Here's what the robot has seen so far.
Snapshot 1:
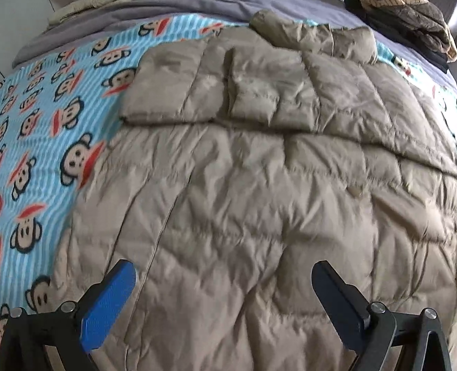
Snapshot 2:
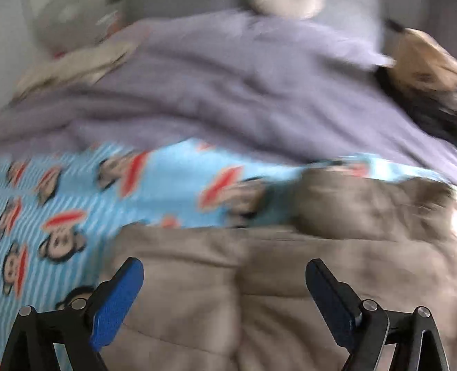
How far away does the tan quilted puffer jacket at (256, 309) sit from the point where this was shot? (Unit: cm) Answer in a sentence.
Along the camera's viewing axis, the tan quilted puffer jacket at (256, 309) is 13.5 centimetres out.

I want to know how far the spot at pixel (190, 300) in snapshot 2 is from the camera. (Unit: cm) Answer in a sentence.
From the lens, the spot at pixel (190, 300) in snapshot 2 is about 13.6 centimetres away.

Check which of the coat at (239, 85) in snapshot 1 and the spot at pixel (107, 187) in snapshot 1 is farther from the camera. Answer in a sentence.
Between the spot at pixel (107, 187) in snapshot 1 and the coat at (239, 85) in snapshot 1, the one that lies farther from the camera is the coat at (239, 85) in snapshot 1.

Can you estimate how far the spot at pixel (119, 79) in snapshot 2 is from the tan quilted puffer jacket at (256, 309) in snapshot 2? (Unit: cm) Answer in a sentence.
The tan quilted puffer jacket at (256, 309) in snapshot 2 and the spot at pixel (119, 79) in snapshot 2 are 52.1 centimetres apart.

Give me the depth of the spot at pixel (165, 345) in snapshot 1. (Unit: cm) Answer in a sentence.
The distance from the camera to the spot at pixel (165, 345) in snapshot 1 is 12.2 centimetres.

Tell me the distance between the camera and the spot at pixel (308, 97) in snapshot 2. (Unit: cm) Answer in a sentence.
The spot at pixel (308, 97) in snapshot 2 appears at a camera distance of 36.7 centimetres.

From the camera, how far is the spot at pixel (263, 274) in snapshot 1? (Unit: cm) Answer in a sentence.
The depth at the spot at pixel (263, 274) in snapshot 1 is 14.9 centimetres.

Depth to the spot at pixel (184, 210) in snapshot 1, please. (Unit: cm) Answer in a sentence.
The camera sees the spot at pixel (184, 210) in snapshot 1 at a depth of 17.1 centimetres.

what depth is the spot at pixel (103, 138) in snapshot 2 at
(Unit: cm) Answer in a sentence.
The distance from the camera to the spot at pixel (103, 138) in snapshot 2 is 29.9 centimetres.

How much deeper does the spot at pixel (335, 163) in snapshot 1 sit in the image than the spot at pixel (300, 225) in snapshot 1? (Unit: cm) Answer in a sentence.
The range offset of the spot at pixel (335, 163) in snapshot 1 beyond the spot at pixel (300, 225) in snapshot 1 is 3.1 centimetres.

